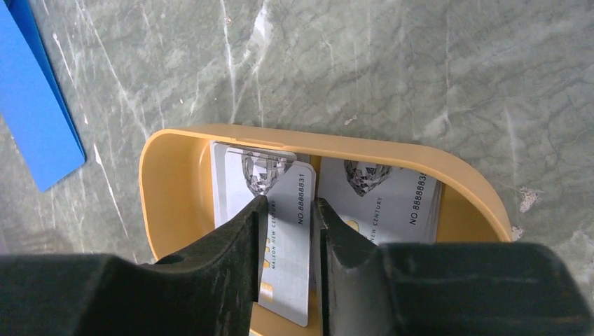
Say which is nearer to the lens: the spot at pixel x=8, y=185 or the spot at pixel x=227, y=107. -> the spot at pixel x=227, y=107
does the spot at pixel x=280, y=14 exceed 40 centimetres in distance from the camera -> no
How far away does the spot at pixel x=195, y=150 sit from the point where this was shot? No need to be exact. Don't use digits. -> twenty centimetres
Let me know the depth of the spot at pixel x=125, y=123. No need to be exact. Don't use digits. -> twenty-six centimetres
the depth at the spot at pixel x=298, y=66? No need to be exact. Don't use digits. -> sixteen centimetres
